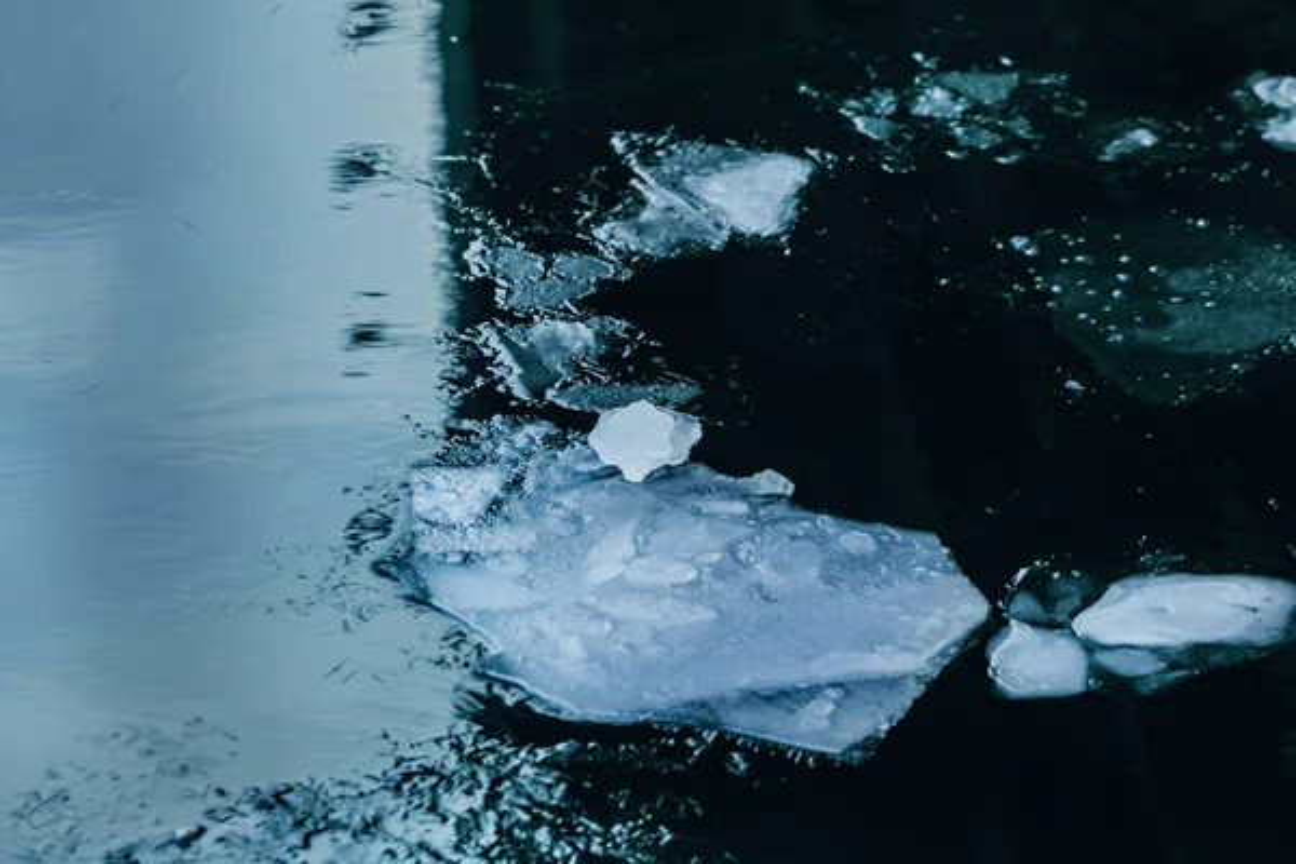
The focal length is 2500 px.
Input: If I'm looking through this camera, how far away is the ice debris at <683, 595> (feet)? A rough figure will do.
Output: 15 ft
Input: What is the depth value of the spot at <173, 227> (feet)? A rough figure will do.
Output: 18 ft
Input: For this image, is the camera closer to the spot at <381, 720> or not, when compared with the spot at <102, 201>?
Output: Yes
Input: Depth estimate for the spot at <1195, 178>, please. Answer in feet. A rough figure will do.
Output: 19 ft
Input: Please compute the straight-line distance between the ice debris at <683, 595> and the spot at <381, 720>. Answer in feet. A rough figure will do.
Output: 2 ft
